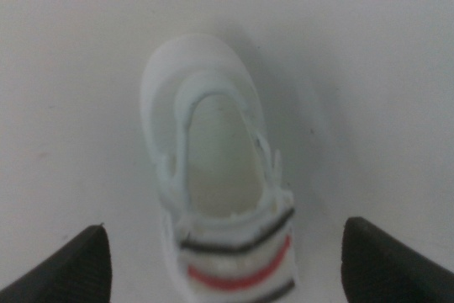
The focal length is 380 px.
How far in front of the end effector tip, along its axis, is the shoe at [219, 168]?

about 1.9 inches

